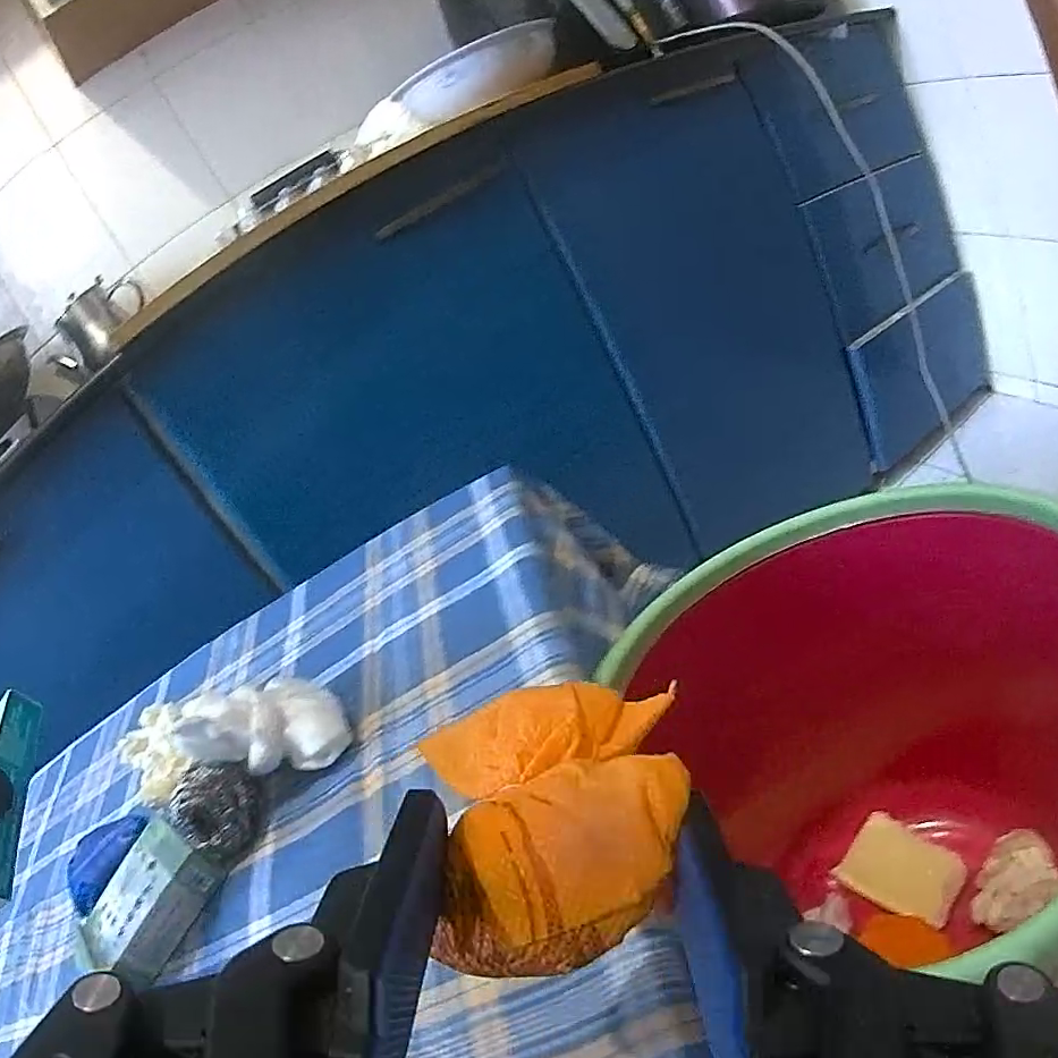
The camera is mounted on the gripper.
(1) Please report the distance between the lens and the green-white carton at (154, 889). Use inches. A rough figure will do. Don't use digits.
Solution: eleven inches
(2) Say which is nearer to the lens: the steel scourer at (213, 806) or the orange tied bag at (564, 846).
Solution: the orange tied bag
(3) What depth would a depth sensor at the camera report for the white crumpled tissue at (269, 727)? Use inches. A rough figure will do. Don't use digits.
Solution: twelve inches
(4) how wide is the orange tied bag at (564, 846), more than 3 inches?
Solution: no
